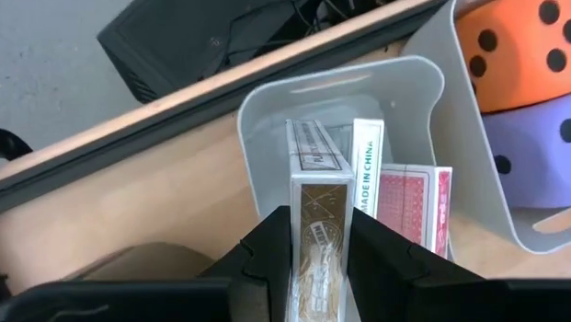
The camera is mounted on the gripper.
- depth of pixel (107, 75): 0.973 m.
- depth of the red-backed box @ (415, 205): 0.193 m.
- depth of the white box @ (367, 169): 0.172 m.
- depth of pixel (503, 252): 0.295 m.
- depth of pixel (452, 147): 0.237 m.
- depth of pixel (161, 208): 0.247 m.
